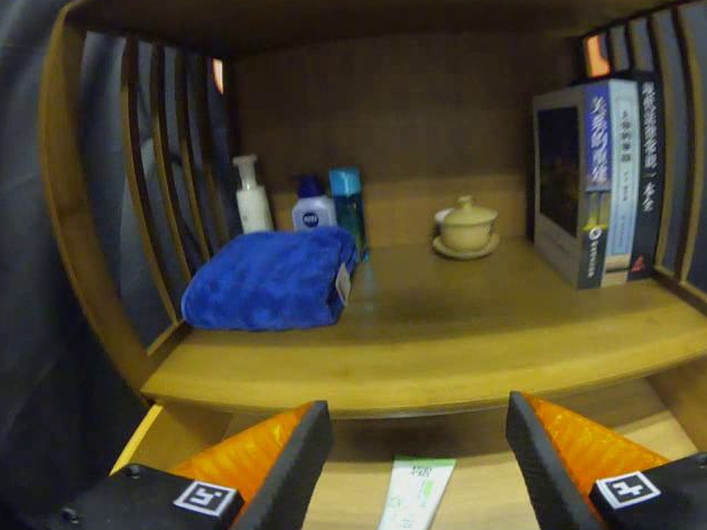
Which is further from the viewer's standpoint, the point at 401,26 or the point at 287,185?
the point at 287,185

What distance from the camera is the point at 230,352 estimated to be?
1.115ft

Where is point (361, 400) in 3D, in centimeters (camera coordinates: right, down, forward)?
(0.2, 11.5, 25.6)

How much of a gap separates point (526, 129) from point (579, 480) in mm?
555

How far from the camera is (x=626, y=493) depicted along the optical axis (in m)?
0.05

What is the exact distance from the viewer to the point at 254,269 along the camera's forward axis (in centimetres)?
39.8

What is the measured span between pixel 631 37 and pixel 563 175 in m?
0.25

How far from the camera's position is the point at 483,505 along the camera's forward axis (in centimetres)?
23.8

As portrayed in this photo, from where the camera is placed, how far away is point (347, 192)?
1.612 ft

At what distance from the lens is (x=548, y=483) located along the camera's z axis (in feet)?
0.25

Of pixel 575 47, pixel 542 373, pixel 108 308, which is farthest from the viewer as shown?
pixel 575 47

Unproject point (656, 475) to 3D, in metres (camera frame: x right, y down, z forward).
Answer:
(0.071, 0.063, 0.052)

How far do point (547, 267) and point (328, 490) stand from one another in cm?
39.4

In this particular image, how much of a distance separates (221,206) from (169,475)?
466 millimetres

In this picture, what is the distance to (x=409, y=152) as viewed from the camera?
525mm

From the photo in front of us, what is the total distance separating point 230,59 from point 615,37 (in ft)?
1.91

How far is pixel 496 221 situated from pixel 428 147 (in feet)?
0.57

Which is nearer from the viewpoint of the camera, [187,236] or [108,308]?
[108,308]

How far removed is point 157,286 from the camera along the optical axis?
35.6 cm

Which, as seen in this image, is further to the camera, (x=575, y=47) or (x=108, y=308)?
(x=575, y=47)

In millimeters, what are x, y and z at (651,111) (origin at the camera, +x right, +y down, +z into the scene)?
(307, -192, 260)

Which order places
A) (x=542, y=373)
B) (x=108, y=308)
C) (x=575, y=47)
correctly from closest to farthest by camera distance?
(x=542, y=373) → (x=108, y=308) → (x=575, y=47)

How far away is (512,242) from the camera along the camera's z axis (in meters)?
0.53
